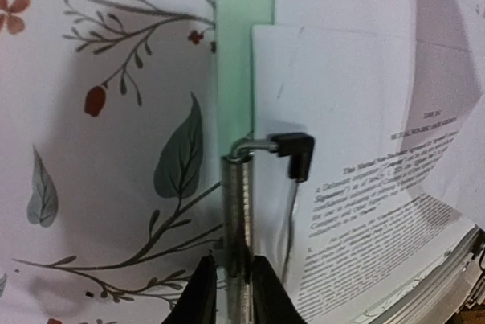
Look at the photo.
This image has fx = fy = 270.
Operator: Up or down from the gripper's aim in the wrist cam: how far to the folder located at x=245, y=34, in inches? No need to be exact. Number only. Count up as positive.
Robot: 3
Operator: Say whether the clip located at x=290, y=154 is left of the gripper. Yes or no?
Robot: No
